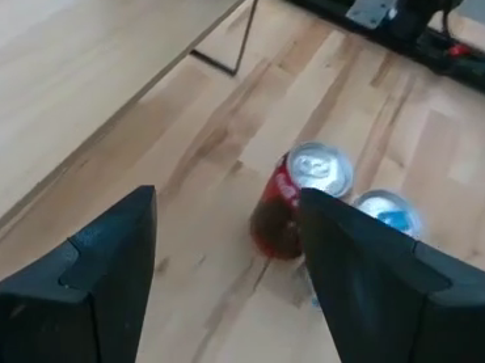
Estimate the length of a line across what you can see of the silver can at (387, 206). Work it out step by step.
True size: about 4.6 cm
Edge pixels: (362, 194), (421, 224)
Apparent size = sqrt((421 - 362)^2 + (224 - 194)^2) = 66 px
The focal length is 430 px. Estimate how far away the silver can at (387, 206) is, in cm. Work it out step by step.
Depth = focal length * true size / apparent size = 430 * 4.6 / 66 = 30.0 cm
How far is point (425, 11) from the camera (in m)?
0.598
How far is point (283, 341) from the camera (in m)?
0.375
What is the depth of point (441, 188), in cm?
49.8
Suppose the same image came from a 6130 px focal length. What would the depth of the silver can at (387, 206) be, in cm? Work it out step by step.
Depth = focal length * true size / apparent size = 6130 * 4.6 / 66 = 427.2 cm
